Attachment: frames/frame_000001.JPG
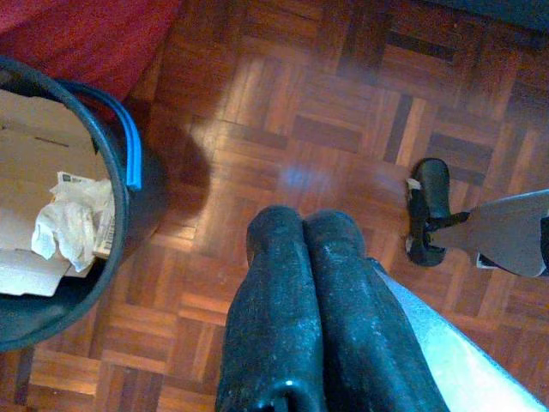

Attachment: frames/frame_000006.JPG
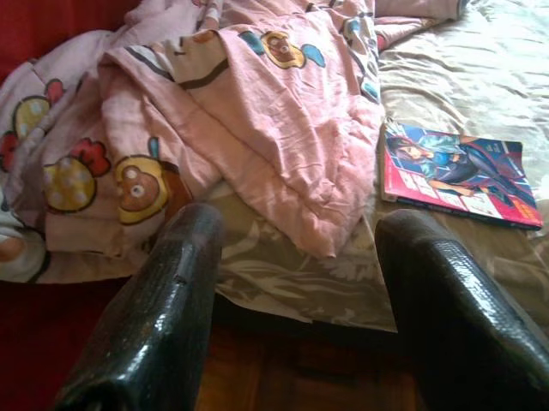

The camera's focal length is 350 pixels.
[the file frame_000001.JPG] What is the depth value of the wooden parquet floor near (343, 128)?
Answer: 64.4cm.
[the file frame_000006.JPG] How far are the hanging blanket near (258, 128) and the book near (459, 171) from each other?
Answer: 30.7cm.
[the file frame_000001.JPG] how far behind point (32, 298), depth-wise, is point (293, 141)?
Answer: 17.6cm.
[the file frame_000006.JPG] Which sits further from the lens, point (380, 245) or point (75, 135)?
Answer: Point (75, 135).
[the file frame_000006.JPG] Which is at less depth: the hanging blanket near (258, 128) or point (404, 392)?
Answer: The hanging blanket near (258, 128).
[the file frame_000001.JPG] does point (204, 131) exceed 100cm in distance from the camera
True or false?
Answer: False.
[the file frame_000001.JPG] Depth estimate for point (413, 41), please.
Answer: 62.7cm.
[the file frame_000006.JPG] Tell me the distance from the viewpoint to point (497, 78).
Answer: 70.6cm.
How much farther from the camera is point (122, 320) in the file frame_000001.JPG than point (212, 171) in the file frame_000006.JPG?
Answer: 23.6cm.
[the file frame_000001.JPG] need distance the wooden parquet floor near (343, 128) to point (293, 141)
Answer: 9.7cm.
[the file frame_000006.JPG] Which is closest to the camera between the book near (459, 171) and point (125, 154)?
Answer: Point (125, 154).
